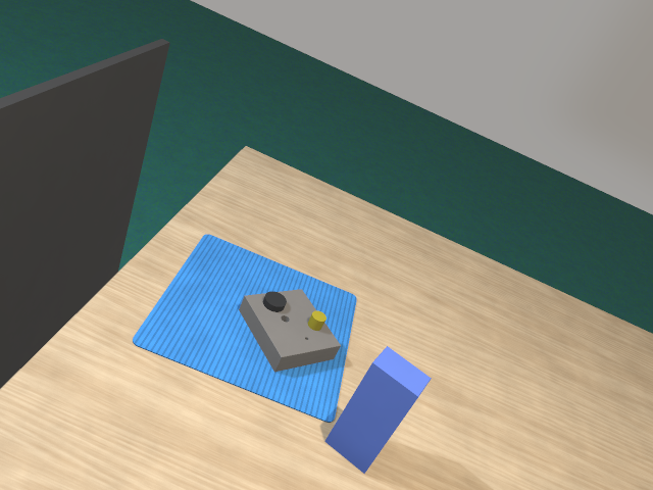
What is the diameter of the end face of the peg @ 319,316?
about 2.3cm

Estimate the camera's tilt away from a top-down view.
about 58°

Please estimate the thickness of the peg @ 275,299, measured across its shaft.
about 3.5cm

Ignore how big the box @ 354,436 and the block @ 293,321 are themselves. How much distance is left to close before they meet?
about 10.4cm

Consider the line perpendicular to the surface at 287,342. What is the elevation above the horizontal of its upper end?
about 90°

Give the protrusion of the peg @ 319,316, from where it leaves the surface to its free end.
about 2.0cm

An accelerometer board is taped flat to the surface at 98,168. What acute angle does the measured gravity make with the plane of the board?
about 0°

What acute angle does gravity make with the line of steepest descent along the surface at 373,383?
about 0°

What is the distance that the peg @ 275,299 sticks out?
about 1.1cm

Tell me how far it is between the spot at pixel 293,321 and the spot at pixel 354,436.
about 21.2cm

